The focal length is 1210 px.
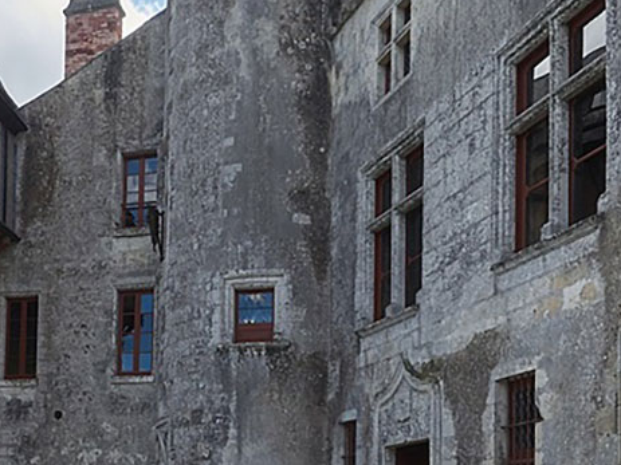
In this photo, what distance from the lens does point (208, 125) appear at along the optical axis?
13632 millimetres

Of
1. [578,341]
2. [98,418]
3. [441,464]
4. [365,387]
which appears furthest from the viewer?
[98,418]

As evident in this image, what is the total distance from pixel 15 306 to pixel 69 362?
127cm

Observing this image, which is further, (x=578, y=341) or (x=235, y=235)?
(x=235, y=235)

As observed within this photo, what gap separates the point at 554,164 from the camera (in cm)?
878

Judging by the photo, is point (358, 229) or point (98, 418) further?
point (98, 418)

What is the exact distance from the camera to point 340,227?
13018 mm

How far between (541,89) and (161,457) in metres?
7.16

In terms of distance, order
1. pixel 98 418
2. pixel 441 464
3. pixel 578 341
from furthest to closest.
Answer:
pixel 98 418
pixel 441 464
pixel 578 341

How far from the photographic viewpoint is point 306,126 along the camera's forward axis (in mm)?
13530

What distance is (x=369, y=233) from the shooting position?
12.3 m

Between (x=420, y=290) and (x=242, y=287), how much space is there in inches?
111

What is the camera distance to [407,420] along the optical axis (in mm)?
10895

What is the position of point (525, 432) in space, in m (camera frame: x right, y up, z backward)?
(1.58, -1.47, -9.08)

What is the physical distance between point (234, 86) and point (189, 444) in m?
4.01

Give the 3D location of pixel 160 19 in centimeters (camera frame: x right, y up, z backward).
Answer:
(-210, 299, -1673)

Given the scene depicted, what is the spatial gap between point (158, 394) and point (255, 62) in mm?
4536

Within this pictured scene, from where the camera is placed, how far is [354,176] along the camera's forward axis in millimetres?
12705

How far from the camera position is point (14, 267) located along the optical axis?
16587 millimetres

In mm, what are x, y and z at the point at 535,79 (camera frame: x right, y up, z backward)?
(1724, 1177, -9405)

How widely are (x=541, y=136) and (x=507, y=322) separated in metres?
1.45

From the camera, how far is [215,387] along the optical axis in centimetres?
1290

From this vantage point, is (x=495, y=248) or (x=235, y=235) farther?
(x=235, y=235)
